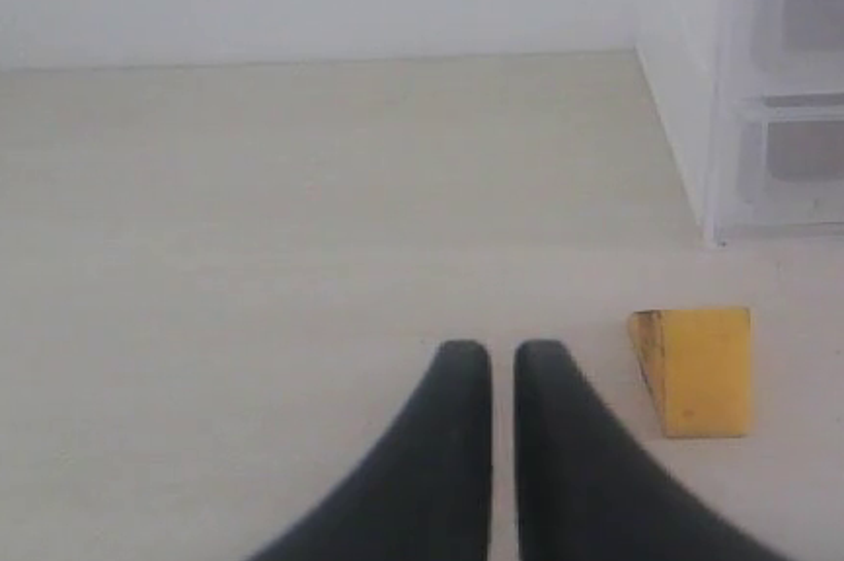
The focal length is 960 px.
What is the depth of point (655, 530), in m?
0.071
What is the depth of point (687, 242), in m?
0.481
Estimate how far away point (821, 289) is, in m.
0.445
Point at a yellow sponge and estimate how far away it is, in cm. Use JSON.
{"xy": [692, 349], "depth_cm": 35.8}
